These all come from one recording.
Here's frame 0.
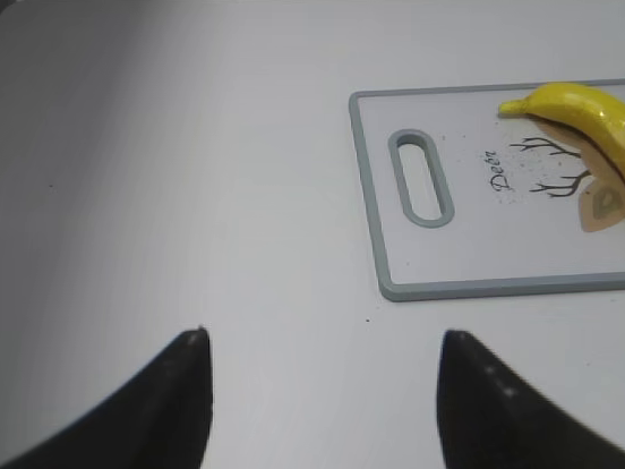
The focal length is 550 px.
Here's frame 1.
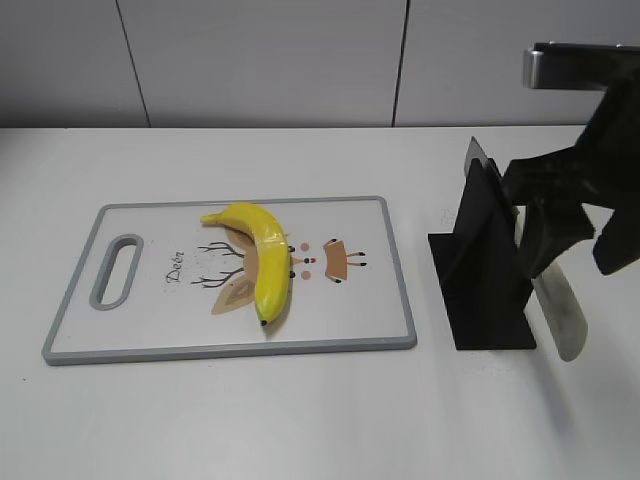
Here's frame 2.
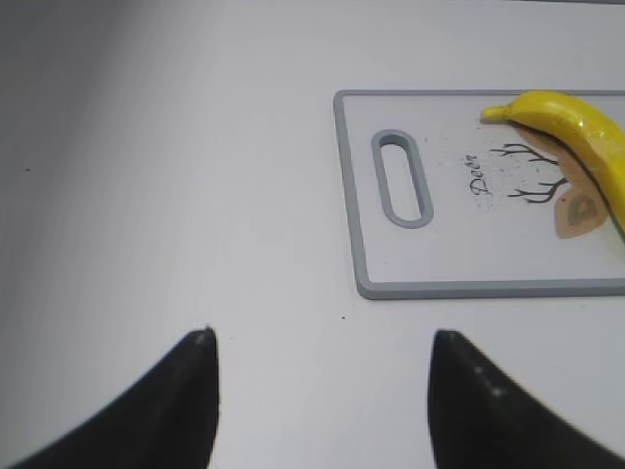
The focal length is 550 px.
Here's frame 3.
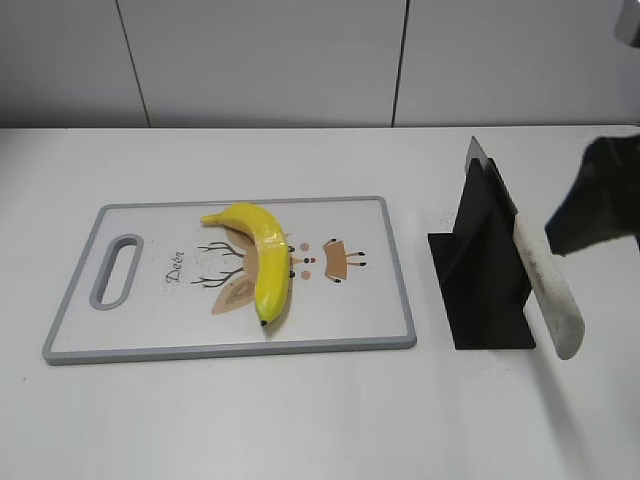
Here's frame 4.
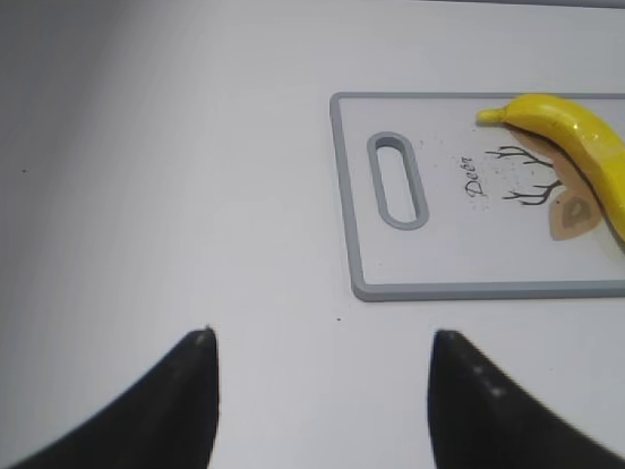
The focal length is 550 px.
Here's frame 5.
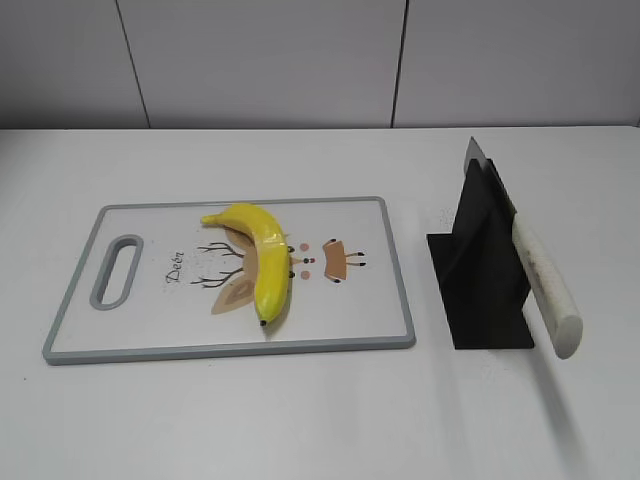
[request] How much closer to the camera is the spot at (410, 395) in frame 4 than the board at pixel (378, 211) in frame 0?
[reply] 0.082 m.
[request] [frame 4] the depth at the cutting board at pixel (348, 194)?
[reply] Roughly 0.453 m.
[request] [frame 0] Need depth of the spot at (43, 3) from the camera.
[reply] Roughly 0.639 m.
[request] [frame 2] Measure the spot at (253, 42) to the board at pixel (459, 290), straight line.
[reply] Roughly 0.346 m.
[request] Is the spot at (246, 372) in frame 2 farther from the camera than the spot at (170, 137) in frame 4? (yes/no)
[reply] No.
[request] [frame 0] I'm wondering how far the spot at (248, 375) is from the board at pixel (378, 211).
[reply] Roughly 0.163 m.
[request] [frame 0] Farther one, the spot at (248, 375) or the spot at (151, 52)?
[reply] The spot at (151, 52).
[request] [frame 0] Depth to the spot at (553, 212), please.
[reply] Roughly 0.433 m.
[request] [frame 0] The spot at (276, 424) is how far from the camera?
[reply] Roughly 0.339 m.
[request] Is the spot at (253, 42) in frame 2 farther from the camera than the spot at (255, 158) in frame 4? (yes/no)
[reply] Yes.
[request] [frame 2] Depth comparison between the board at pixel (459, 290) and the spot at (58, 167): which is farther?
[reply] The spot at (58, 167).
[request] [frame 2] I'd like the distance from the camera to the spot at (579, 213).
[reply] Roughly 0.445 m.
